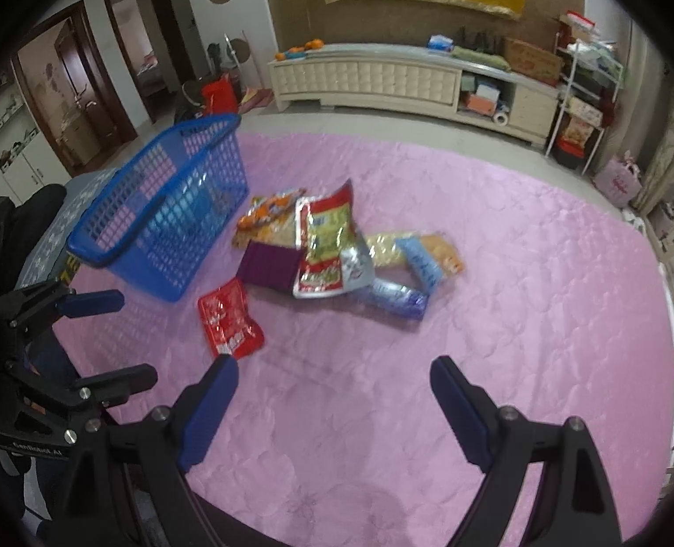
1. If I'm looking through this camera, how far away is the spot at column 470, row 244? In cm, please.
29.5
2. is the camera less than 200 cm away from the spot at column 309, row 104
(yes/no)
Yes.
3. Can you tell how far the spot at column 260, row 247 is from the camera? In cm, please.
28.5
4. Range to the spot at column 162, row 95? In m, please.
2.601
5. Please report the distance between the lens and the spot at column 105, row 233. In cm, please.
27.1
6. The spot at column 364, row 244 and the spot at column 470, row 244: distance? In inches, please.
5.3
